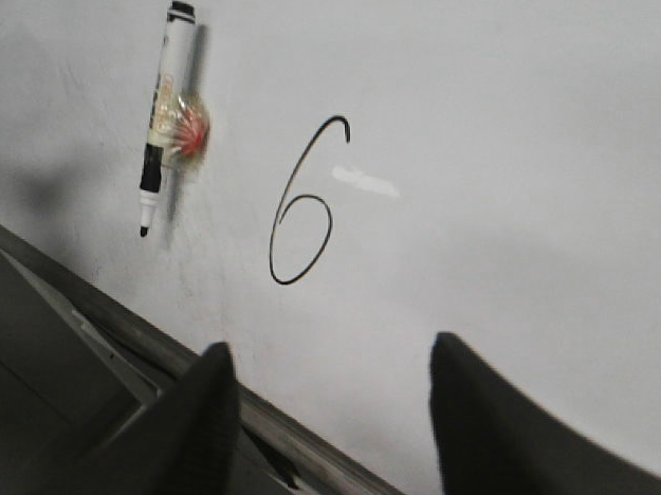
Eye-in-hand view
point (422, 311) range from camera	9.3 inches
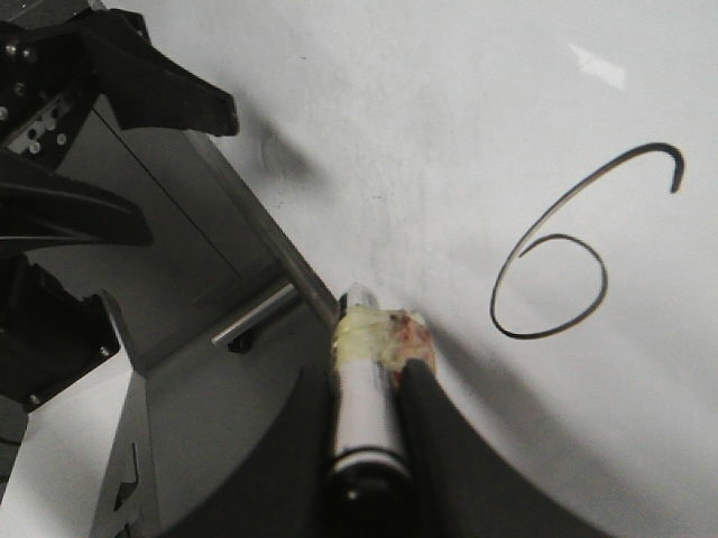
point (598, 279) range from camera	7.6 inches
